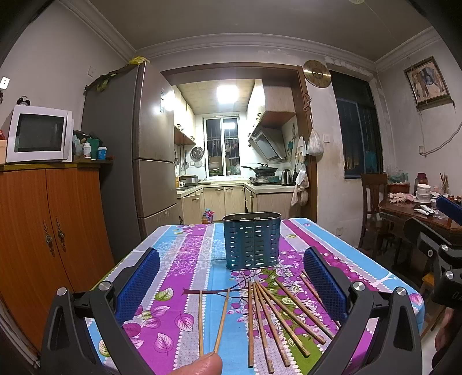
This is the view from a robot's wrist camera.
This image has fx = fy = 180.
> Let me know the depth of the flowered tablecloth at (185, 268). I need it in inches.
18 in.
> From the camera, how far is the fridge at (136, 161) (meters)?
0.91 m.
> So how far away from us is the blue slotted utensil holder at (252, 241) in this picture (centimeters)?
43 cm.
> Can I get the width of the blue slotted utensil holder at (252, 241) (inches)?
6 in.
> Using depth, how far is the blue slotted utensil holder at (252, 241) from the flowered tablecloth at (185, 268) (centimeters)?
20 cm.
